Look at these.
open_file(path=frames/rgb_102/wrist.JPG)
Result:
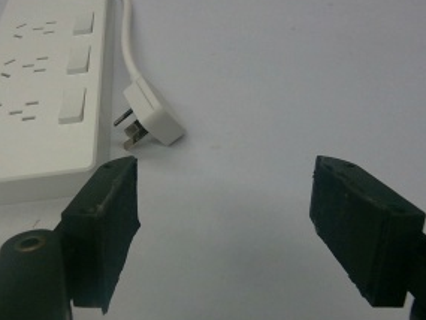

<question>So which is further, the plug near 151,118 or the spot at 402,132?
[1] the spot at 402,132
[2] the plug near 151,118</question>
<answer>[1]</answer>
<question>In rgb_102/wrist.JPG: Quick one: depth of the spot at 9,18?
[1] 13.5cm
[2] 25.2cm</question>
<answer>[2]</answer>
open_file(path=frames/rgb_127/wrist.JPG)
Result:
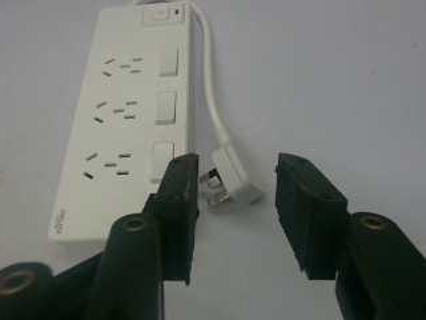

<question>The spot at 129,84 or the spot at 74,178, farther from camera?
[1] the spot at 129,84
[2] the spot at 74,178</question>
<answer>[1]</answer>
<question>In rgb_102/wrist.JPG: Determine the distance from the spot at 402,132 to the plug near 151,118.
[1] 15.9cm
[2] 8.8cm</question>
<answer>[1]</answer>
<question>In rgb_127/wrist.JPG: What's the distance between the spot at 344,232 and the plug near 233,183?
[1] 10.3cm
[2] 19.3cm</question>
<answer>[1]</answer>
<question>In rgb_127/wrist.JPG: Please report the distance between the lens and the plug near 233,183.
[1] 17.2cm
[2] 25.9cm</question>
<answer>[1]</answer>
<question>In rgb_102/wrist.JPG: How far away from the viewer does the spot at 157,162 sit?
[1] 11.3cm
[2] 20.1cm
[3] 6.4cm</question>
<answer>[2]</answer>
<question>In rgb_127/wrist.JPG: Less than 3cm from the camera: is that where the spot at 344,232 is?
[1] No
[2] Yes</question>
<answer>[1]</answer>
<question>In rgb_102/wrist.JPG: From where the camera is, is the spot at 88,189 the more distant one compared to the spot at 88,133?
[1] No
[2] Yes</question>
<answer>[1]</answer>
